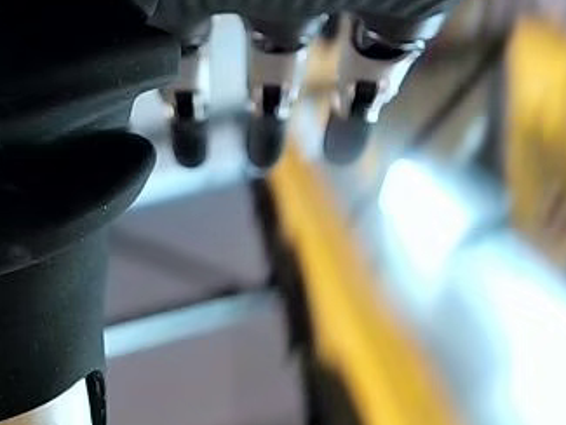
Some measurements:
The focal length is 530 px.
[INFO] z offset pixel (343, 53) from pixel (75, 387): 0.091 meters
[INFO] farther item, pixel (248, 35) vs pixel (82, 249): Pixel (248, 35)
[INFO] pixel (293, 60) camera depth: 0.145 meters
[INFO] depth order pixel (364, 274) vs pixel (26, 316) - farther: Pixel (364, 274)
